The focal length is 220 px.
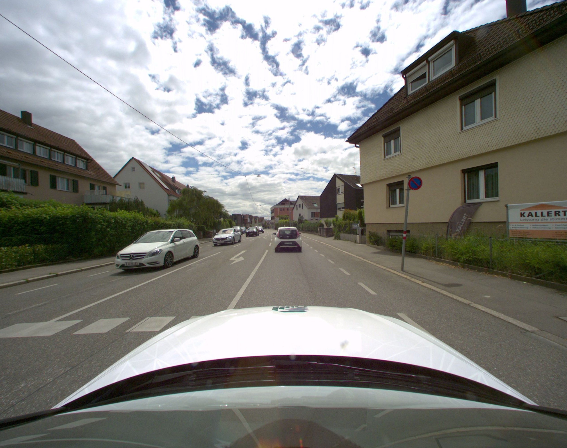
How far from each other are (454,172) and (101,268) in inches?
623

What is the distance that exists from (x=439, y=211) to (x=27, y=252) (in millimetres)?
18071

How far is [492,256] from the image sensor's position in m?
5.67

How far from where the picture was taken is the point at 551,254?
14.2 ft

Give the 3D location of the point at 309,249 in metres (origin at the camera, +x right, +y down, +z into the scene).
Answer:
(1.63, 1.57, 13.21)

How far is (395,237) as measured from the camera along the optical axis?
10.5 meters

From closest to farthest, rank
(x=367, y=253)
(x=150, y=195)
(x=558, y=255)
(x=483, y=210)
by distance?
(x=558, y=255)
(x=483, y=210)
(x=367, y=253)
(x=150, y=195)

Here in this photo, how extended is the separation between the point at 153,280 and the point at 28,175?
2219 centimetres

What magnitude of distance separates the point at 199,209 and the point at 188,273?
2239cm

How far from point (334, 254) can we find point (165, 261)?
25.1 ft

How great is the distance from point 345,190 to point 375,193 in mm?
23525

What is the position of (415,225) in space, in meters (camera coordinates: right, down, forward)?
(6.70, 0.10, 10.78)

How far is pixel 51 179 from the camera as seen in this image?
801 inches

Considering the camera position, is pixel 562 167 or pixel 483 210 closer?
pixel 562 167

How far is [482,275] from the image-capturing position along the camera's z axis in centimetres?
551

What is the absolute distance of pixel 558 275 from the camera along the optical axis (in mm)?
4281

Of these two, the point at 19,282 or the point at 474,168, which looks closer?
the point at 19,282

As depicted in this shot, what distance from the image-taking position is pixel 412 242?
29.8ft

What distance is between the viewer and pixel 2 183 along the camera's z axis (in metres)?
14.7

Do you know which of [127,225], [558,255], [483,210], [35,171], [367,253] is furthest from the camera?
[35,171]

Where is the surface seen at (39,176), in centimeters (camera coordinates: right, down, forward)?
(-2140, -413, 1931)

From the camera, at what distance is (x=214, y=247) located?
16988mm

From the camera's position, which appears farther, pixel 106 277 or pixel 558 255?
pixel 106 277
